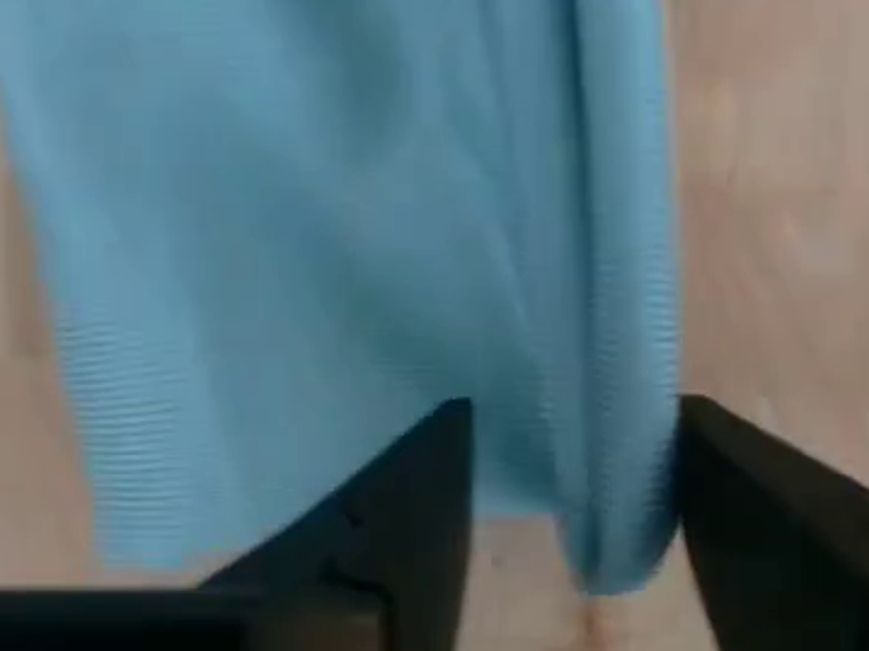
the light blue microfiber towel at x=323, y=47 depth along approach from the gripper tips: 40 millimetres
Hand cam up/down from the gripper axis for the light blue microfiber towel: up
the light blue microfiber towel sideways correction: left 39 millimetres
